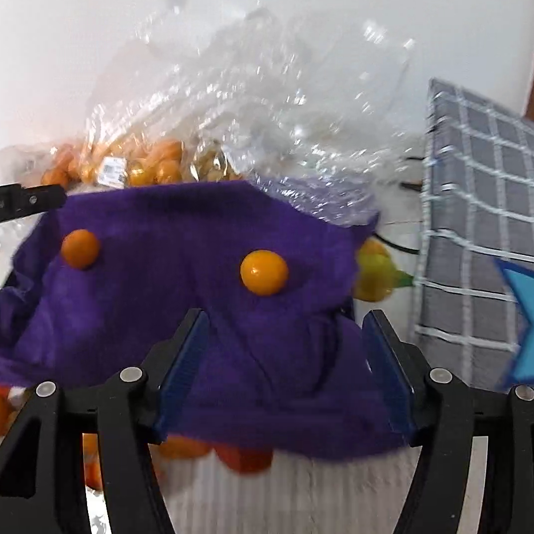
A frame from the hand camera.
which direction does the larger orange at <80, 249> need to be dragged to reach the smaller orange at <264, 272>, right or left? right
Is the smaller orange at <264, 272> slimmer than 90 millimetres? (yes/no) yes
